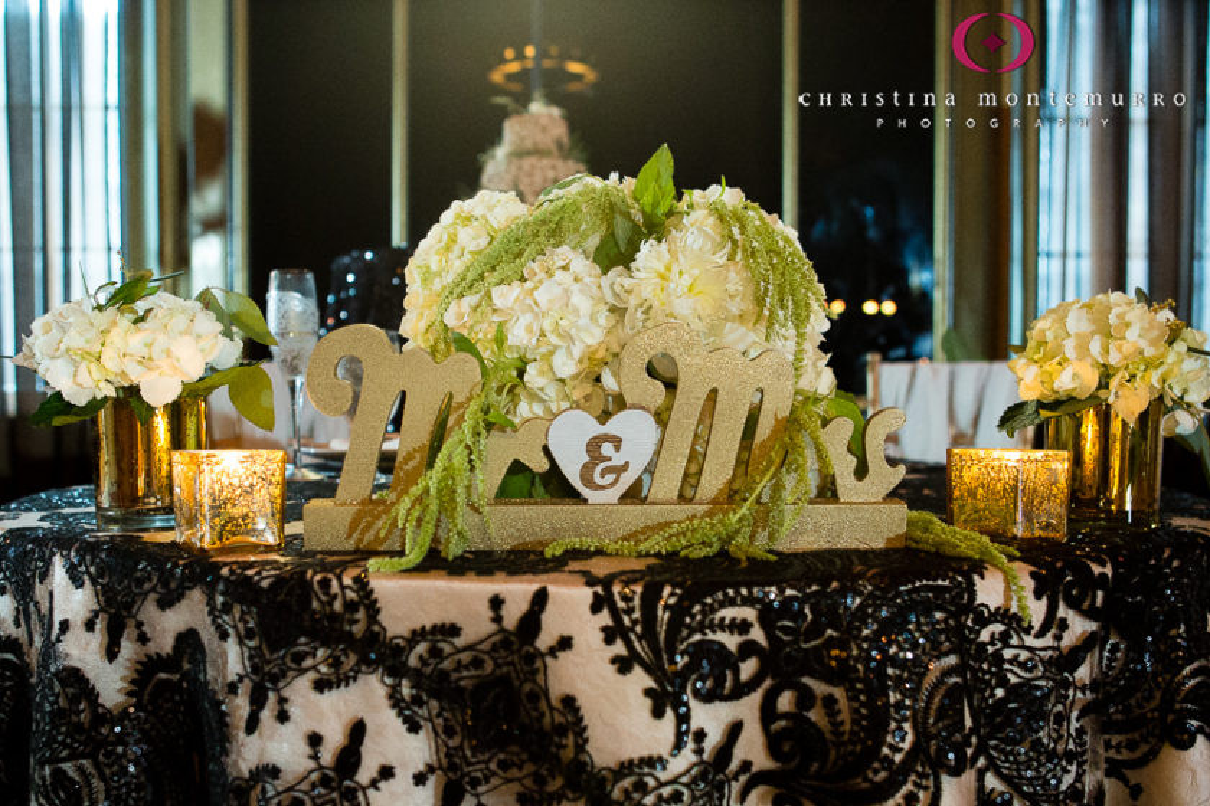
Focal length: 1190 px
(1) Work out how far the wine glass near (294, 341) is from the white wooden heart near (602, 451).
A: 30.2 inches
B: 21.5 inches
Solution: B
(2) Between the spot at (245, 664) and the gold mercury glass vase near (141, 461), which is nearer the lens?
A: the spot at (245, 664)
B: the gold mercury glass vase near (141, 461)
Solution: A
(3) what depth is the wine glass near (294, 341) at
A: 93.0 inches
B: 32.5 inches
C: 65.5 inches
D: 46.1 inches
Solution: D
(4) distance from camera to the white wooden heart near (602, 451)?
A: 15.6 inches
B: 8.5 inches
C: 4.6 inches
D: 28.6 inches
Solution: D
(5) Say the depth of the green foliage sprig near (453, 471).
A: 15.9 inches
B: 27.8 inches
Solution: B
